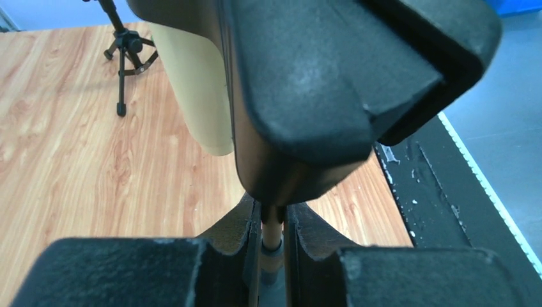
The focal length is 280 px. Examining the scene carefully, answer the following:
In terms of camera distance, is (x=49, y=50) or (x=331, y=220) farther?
(x=49, y=50)

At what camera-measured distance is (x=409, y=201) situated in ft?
1.17

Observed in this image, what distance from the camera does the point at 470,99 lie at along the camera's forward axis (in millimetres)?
454

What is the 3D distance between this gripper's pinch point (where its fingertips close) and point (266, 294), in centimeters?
18.3

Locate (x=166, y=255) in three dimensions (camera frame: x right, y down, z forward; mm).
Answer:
(-13, 12, 33)

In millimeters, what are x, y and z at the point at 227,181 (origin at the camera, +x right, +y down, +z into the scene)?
(-66, 34, 378)

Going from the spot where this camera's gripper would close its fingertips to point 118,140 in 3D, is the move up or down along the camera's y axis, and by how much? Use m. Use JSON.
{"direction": "up", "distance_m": 0.041}

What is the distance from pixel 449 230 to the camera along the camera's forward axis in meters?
0.33

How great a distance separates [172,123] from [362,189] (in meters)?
0.30

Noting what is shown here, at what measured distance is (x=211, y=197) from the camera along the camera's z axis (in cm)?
36.5

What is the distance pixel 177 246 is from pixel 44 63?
27.08 inches

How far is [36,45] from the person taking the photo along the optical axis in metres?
0.56

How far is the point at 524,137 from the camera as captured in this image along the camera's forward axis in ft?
1.34

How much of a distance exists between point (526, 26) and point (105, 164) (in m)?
0.84

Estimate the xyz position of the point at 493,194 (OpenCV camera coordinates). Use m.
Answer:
(0.283, 0.050, 0.355)

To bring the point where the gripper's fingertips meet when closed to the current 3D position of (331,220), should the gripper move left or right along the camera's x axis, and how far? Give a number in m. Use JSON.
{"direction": "right", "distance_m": 0.071}

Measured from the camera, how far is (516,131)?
1.361ft

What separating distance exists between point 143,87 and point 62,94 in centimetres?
14.2

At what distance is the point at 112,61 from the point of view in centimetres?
53.3

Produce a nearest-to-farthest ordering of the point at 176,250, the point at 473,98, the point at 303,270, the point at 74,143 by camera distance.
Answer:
the point at 176,250 → the point at 303,270 → the point at 74,143 → the point at 473,98

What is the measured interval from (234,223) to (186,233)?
0.28 meters

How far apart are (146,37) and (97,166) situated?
1.049 ft

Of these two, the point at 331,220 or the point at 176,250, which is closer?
the point at 176,250

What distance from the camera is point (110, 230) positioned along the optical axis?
340 mm

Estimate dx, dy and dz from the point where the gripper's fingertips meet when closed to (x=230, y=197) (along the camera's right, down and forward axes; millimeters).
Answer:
(-59, 38, 215)

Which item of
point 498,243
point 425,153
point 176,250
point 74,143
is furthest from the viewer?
point 74,143

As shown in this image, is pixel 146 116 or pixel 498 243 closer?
pixel 498 243
